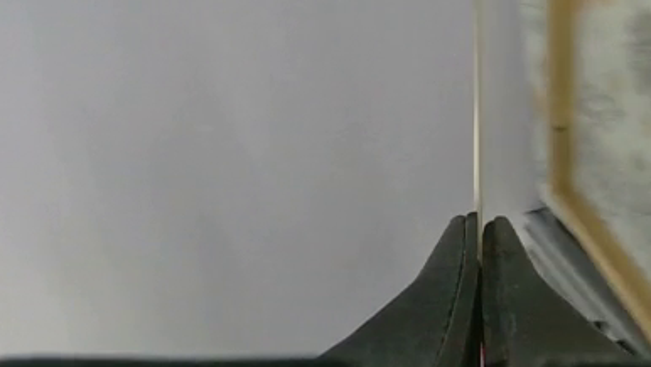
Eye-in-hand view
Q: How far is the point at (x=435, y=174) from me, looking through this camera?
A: roughly 71.8 centimeters
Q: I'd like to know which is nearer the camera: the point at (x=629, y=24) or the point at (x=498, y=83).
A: the point at (x=629, y=24)
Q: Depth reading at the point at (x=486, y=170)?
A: roughly 72.5 centimeters
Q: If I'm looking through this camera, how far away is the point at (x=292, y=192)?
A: roughly 70.9 centimeters
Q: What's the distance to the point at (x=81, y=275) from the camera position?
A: roughly 71.5 centimeters
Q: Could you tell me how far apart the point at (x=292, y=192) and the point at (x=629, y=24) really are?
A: roughly 37.7 centimeters
